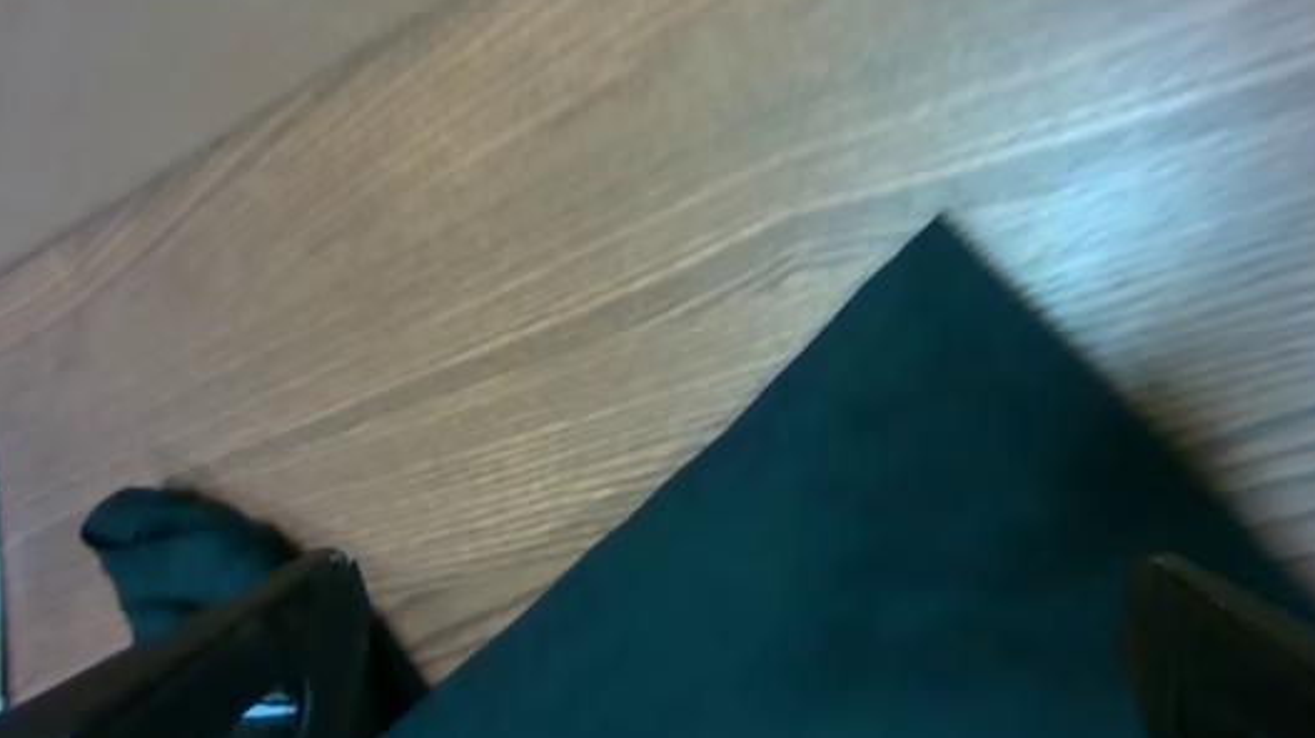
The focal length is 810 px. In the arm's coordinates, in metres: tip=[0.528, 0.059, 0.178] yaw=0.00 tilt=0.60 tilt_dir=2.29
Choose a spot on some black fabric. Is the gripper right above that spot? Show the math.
Black fabric: pixel (852, 592)
Spot straight below the gripper: (975, 412)
Error right in the picture ~ -0.040 m
Error up in the picture ~ -0.064 m
Picture right, in the arm's axes = (cos(yaw), sin(yaw)) = (cos(0.00), sin(0.00)) = (1.000, 0.000)
Picture up, in the arm's axes = (-sin(yaw), cos(yaw)) = (0.000, 1.000)
Move = error right * picture right + error up * picture up = -0.040 * (1.000, 0.000) + (-0.064) * (0.000, 1.000) = (-0.040, -0.064) m
Target = tip + move = (0.528, 0.059) + (-0.040, -0.064) = (0.488, -0.005) m
Length of the move = sqrt((-0.040)**2 + (-0.064)**2) = 0.075 m
Lined up (within 0.02 m)? 0.075 >= 0.02, so no
